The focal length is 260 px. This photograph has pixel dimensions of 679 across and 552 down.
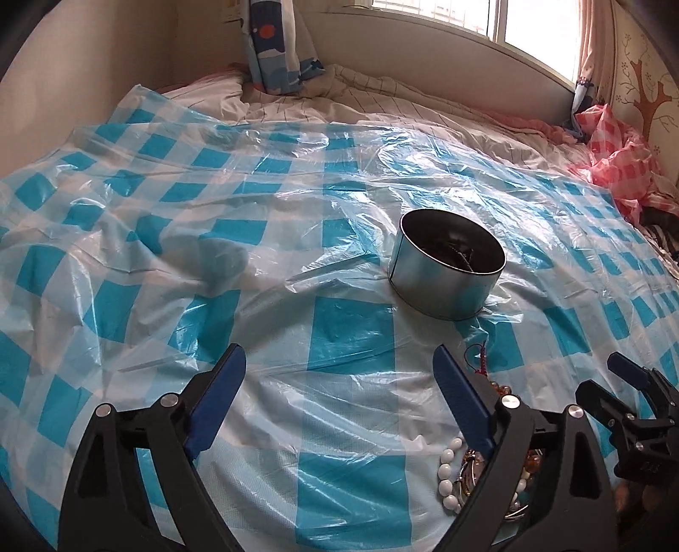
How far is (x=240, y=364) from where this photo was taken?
104 mm

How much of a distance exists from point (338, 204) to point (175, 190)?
23.2cm

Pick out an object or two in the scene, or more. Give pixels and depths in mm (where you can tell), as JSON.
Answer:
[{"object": "white bead bracelet", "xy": [448, 471]}, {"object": "round metal tin", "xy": [446, 279], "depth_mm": 174}]

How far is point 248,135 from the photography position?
41.7 cm

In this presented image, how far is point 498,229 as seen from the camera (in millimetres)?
278

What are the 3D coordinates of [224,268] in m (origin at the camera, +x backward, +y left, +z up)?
(-0.193, 0.088, 0.007)

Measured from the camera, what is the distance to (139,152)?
0.314 metres

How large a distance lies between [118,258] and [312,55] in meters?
0.935

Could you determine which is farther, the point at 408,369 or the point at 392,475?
the point at 408,369

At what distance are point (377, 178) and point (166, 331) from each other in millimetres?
335

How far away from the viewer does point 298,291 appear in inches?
7.02

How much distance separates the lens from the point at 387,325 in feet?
0.588

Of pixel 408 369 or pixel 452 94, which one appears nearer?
pixel 408 369

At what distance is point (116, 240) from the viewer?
203 millimetres

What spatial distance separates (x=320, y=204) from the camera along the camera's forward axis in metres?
0.281

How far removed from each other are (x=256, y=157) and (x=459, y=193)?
337 millimetres

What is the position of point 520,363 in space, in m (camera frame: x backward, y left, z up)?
(-0.161, -0.144, -0.068)

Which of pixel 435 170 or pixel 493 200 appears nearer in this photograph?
pixel 493 200
